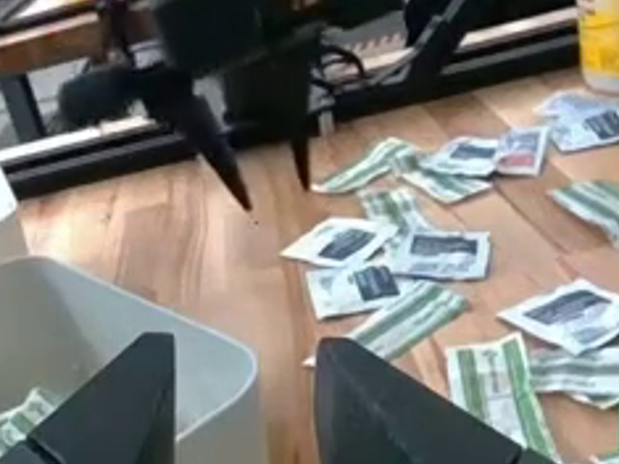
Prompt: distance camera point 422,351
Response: 16.9 inches

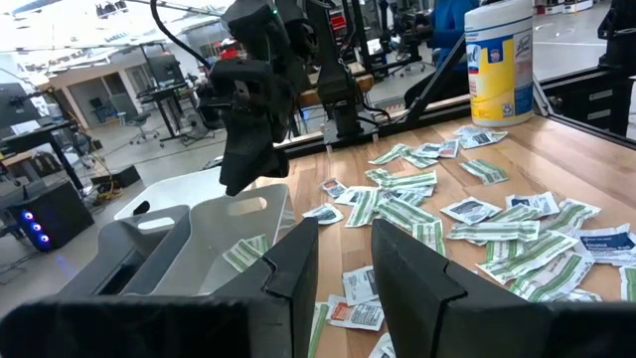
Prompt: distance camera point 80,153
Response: 172.0 inches

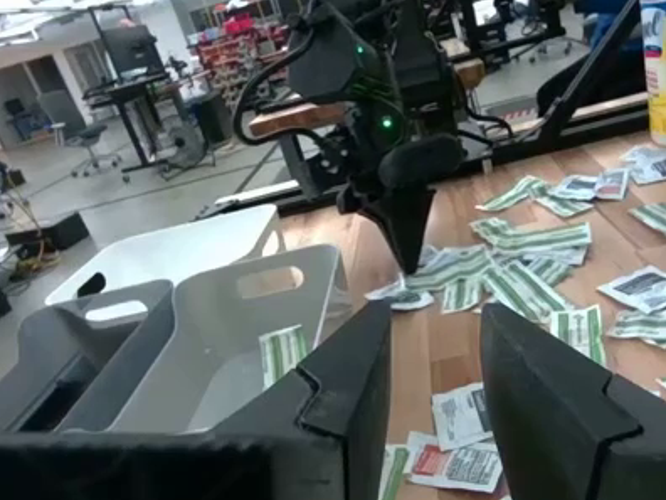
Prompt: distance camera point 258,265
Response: 17.4 inches

